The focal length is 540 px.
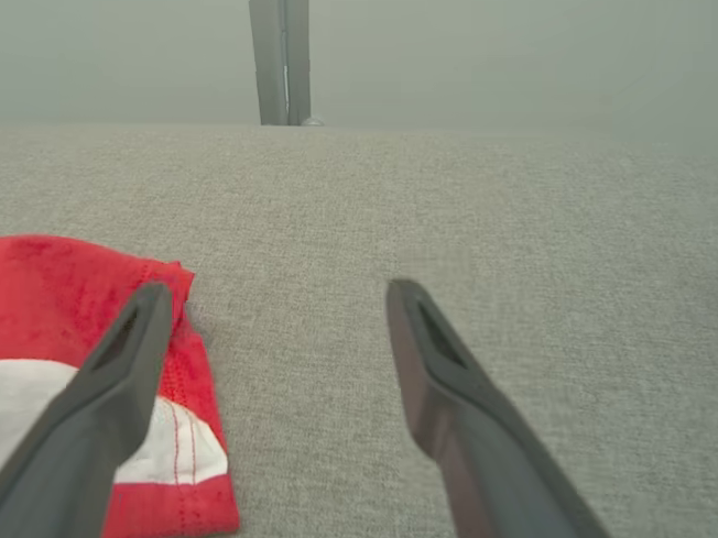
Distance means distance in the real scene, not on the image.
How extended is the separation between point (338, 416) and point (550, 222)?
171mm

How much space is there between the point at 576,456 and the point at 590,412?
0.068 ft

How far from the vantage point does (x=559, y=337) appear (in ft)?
0.790

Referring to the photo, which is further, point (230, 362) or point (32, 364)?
point (230, 362)

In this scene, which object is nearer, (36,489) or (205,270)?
(36,489)

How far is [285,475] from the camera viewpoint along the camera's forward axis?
7.21 inches

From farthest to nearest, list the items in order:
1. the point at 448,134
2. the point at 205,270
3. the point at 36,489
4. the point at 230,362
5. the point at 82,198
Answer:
the point at 448,134 > the point at 82,198 > the point at 205,270 > the point at 230,362 > the point at 36,489

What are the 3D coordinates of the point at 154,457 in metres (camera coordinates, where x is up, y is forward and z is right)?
(-0.060, 0.165, -0.064)

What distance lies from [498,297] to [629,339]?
0.052 m

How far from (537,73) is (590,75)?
0.197ft

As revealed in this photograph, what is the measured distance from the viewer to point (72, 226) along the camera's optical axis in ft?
0.941

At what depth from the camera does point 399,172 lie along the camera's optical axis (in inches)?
13.92

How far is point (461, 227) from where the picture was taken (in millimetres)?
301

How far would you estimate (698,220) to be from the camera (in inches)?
12.60

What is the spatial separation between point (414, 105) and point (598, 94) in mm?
217

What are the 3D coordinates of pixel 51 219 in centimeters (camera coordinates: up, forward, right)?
(2.9, 29.0, -17.8)

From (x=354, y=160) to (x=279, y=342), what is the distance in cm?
17.9

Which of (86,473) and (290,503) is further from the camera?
(290,503)

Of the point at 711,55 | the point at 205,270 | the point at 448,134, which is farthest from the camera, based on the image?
the point at 711,55

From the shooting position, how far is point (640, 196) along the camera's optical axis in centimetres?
34.0

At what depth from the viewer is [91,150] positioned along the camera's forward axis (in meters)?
0.379

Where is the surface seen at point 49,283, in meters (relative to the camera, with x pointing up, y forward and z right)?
(-0.005, 0.175, -0.108)

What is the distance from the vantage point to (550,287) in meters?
0.266
